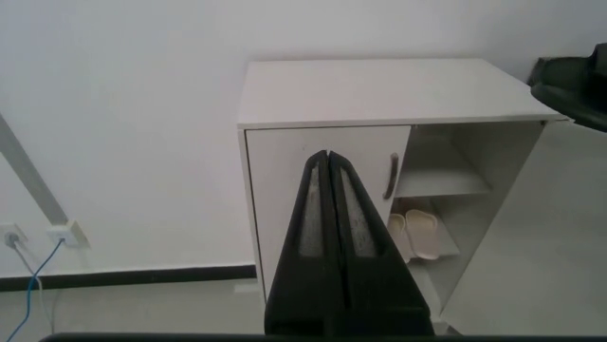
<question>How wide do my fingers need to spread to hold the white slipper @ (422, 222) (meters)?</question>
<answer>0.065 m.</answer>
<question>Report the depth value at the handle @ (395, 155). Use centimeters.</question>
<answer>43.6 cm.</answer>
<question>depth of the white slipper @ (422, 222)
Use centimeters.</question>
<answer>75.2 cm.</answer>
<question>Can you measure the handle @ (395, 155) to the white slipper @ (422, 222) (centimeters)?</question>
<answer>38.2 cm.</answer>
